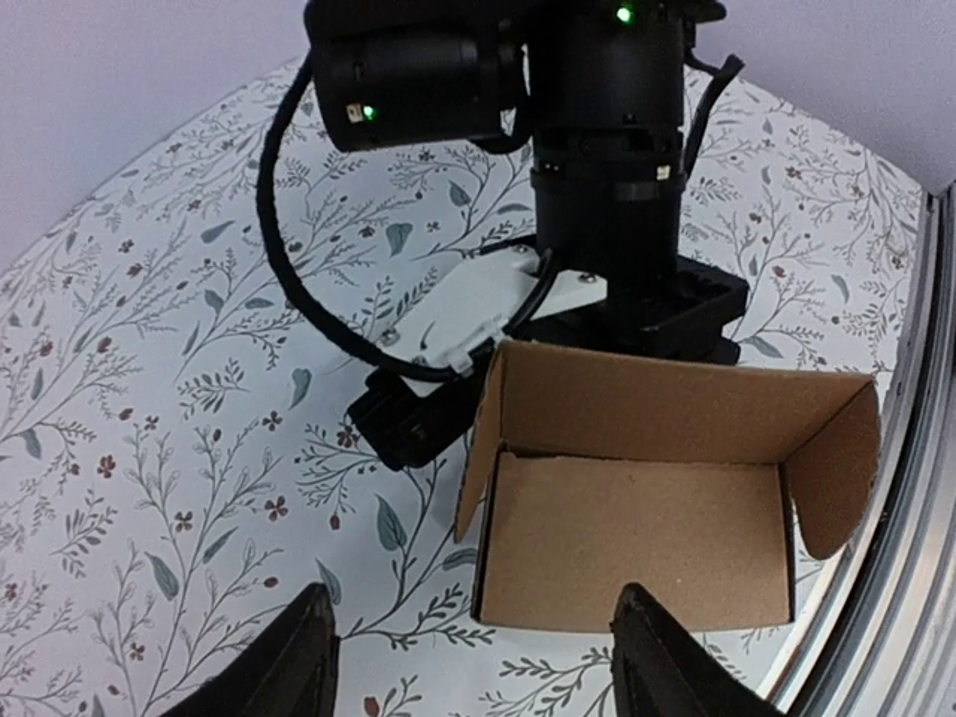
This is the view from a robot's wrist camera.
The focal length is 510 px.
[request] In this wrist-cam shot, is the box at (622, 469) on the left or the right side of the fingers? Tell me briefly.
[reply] From what I can see, right.
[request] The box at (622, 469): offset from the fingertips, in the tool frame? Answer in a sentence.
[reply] You'd move 2.0 inches right, 0.8 inches down and 2.9 inches forward.
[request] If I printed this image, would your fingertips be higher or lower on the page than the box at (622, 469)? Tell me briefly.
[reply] In the image, the fingertips appear lower than the box at (622, 469).
